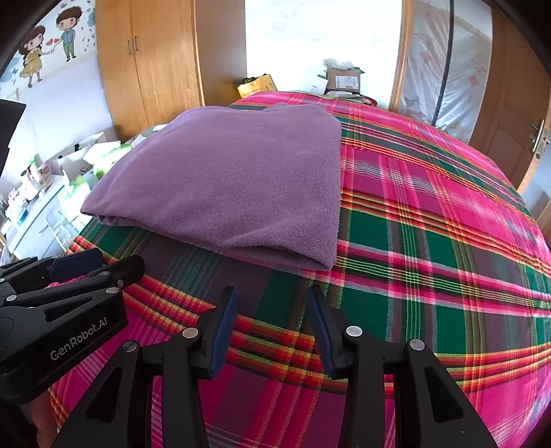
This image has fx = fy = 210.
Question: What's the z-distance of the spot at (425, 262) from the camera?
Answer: The depth of the spot at (425, 262) is 14 cm.

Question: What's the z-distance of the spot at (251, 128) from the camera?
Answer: The depth of the spot at (251, 128) is 18 cm.

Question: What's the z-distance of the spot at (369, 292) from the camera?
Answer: The depth of the spot at (369, 292) is 13 cm.

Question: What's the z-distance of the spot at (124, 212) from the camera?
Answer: The depth of the spot at (124, 212) is 13 cm.

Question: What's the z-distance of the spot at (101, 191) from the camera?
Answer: The depth of the spot at (101, 191) is 15 cm.

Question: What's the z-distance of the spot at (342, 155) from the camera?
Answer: The depth of the spot at (342, 155) is 24 cm.

